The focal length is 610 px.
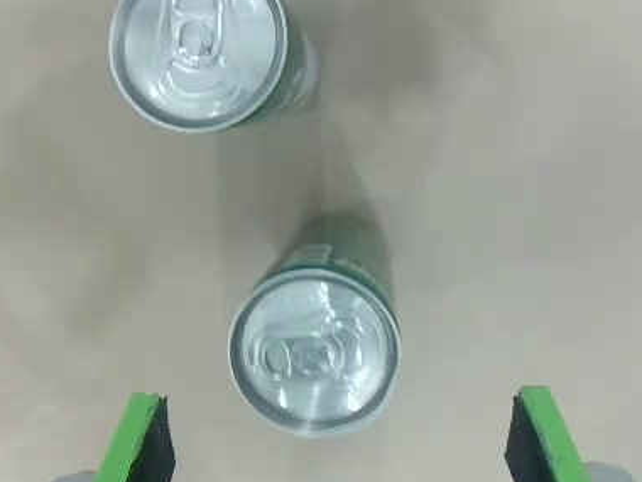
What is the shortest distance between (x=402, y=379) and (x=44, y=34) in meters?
0.27

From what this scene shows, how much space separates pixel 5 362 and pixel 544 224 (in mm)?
317

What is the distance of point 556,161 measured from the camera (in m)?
0.29

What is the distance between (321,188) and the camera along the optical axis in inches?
11.75

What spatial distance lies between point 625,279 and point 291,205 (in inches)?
7.13

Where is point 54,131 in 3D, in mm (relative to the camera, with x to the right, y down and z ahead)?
(-141, -58, 301)

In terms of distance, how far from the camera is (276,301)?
178mm

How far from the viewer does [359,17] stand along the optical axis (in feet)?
0.92

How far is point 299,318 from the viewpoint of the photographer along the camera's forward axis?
0.583 feet

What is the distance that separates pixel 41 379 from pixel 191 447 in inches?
3.90

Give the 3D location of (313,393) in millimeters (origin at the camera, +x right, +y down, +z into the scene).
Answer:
(-2, 46, 182)

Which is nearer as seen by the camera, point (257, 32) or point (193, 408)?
point (257, 32)

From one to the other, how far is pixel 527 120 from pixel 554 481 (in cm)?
21.7

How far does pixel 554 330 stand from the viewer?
30.8 cm

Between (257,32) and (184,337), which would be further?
(184,337)

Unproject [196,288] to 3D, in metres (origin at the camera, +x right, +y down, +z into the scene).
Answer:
(-0.065, 0.025, 0.314)

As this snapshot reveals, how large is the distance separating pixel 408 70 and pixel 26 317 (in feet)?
0.82

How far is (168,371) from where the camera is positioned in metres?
0.33

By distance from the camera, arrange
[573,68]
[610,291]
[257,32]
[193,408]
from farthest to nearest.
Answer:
[193,408]
[610,291]
[573,68]
[257,32]

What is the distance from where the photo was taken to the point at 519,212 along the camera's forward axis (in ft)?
0.97

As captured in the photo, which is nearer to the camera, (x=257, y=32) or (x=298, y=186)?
(x=257, y=32)

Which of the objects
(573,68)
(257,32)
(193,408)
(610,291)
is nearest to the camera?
(257,32)

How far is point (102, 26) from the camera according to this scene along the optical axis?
0.942ft
